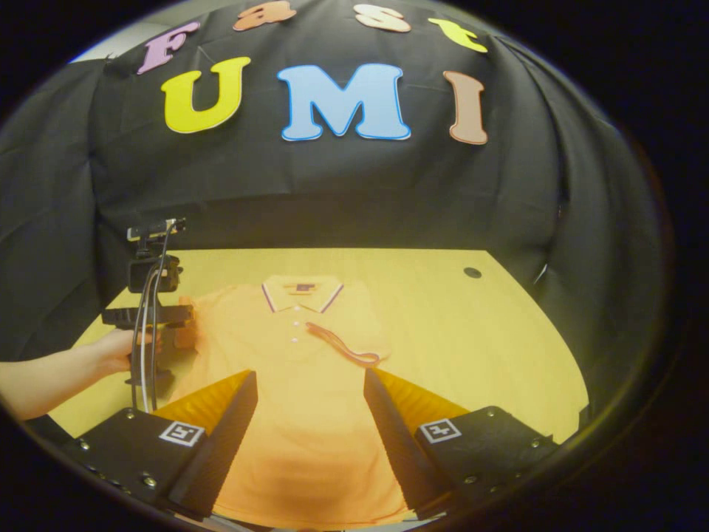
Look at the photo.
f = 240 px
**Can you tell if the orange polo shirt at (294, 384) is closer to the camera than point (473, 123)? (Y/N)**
Y

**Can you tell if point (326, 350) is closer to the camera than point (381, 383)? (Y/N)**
N

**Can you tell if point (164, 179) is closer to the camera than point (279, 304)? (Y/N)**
N

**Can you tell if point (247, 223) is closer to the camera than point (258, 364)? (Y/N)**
N

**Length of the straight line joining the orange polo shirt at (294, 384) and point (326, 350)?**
About 0.084 metres

